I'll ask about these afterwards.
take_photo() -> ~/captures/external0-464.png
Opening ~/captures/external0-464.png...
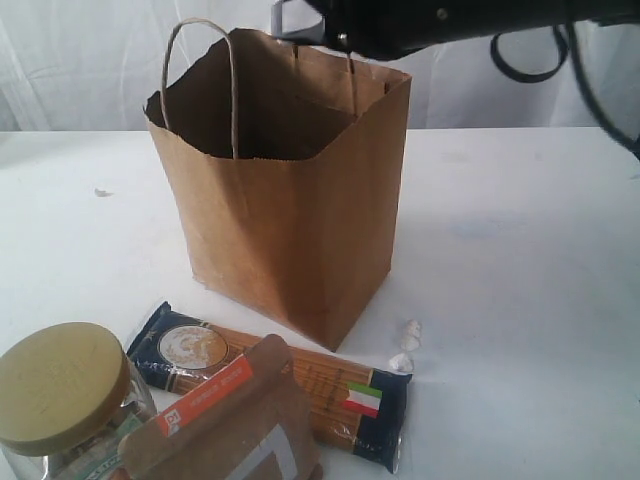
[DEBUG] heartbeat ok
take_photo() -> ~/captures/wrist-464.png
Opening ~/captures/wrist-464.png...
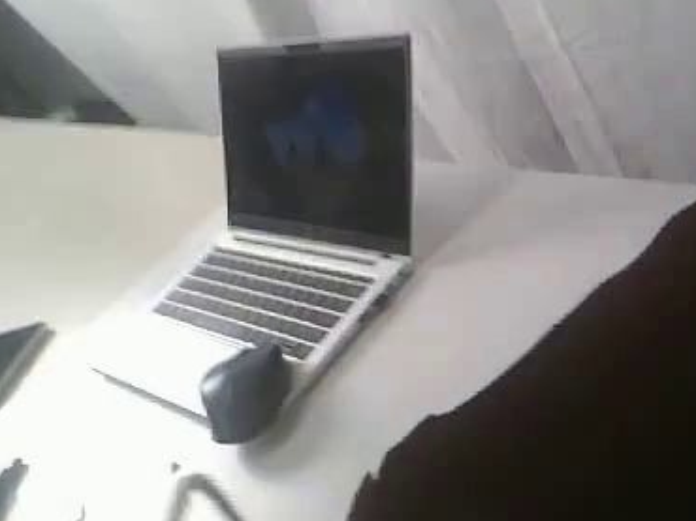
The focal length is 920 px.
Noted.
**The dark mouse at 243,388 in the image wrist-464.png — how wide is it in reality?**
7.9 centimetres

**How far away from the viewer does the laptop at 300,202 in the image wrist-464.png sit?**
91.4 centimetres

